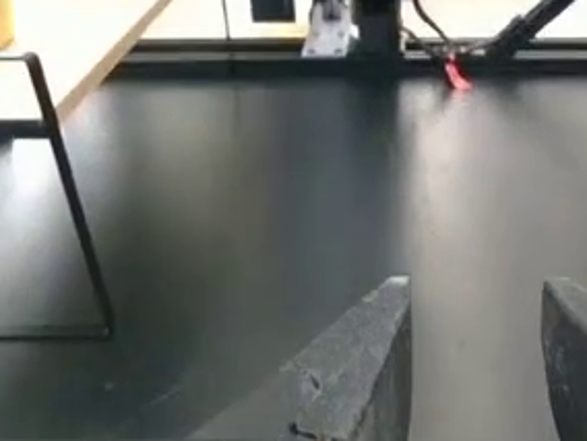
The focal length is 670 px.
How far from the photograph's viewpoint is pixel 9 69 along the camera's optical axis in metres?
0.40

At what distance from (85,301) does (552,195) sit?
35.4cm

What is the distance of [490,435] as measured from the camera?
1.136 ft

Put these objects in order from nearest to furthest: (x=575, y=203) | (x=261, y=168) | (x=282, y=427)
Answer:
(x=282, y=427), (x=575, y=203), (x=261, y=168)

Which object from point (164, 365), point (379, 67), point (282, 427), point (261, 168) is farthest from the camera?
point (379, 67)

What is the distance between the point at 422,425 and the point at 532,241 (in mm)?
184

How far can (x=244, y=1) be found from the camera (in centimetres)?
116.4

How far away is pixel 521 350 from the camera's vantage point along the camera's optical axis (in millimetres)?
390

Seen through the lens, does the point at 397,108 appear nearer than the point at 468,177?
No

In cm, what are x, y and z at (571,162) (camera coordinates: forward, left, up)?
(55.7, -24.4, 5.1)

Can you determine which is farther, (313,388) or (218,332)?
(218,332)

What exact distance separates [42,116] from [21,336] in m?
0.16

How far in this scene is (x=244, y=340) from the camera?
0.42 metres

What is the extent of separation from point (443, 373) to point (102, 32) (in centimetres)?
31.2

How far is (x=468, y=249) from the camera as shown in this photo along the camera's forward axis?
473mm

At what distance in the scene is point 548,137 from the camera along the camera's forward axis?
0.60 meters

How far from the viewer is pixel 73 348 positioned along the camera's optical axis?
437mm

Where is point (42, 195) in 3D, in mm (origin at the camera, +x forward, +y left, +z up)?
(586, 199, 21)

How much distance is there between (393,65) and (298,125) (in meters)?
0.16

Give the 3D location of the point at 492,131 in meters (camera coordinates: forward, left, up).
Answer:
(0.613, -0.189, 0.084)

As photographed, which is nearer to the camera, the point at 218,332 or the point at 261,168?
the point at 218,332

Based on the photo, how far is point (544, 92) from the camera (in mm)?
678

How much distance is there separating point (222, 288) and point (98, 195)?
0.557 ft
